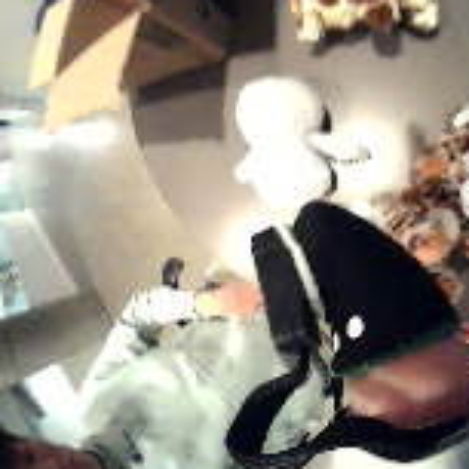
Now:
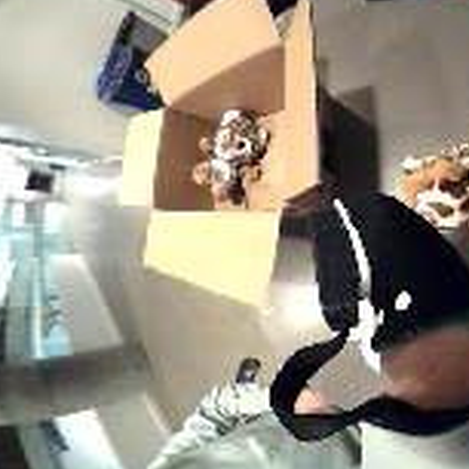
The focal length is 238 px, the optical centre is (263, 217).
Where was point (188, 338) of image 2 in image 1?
[137, 279]
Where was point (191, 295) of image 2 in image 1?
[137, 232]
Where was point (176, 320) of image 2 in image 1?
[124, 261]
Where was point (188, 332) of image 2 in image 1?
[136, 272]
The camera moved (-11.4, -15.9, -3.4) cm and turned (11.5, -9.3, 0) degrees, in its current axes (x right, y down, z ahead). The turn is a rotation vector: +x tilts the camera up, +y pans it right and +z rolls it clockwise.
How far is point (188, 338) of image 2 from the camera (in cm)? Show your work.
Match in image 1: (137, 279)
Lens distortion: too large to triangulate
Estimated depth ≈ 182.8 cm
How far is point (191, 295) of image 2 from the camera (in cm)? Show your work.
Match in image 1: (137, 232)
Lens distortion: too large to triangulate
Estimated depth ≈ 180.1 cm
